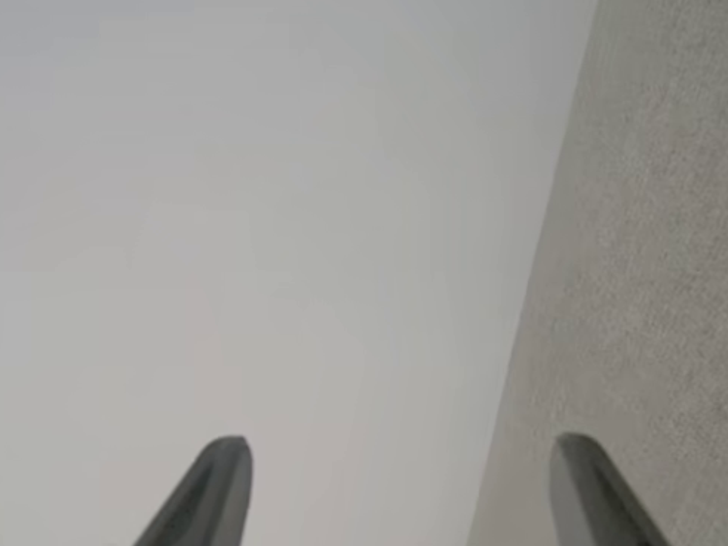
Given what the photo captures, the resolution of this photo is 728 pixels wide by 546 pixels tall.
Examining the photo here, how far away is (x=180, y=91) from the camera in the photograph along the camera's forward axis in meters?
0.54

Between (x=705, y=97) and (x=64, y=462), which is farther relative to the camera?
(x=64, y=462)

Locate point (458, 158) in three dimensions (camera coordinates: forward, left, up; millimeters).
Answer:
(562, -71, 86)

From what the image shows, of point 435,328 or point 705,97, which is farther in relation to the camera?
point 435,328

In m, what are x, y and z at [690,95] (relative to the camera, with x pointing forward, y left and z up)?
(0.246, -0.108, 0.059)

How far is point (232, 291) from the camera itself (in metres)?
0.59

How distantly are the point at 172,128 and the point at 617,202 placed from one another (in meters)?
0.35

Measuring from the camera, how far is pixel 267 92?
0.54 metres

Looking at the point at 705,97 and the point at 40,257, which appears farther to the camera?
the point at 40,257

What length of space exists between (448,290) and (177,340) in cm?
22.6

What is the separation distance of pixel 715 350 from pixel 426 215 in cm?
37.7

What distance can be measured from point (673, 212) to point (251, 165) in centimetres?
36.9

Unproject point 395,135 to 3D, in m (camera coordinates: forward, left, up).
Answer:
(0.554, -0.023, 0.101)

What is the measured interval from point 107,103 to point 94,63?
1.09 inches

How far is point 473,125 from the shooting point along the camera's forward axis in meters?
0.55

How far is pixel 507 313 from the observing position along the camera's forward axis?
24.13 inches

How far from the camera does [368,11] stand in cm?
52.0

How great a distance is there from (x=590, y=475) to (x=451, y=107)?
0.48m

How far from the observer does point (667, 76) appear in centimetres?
26.4

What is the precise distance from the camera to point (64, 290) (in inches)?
22.84

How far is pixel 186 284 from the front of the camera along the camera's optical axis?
58.8 centimetres
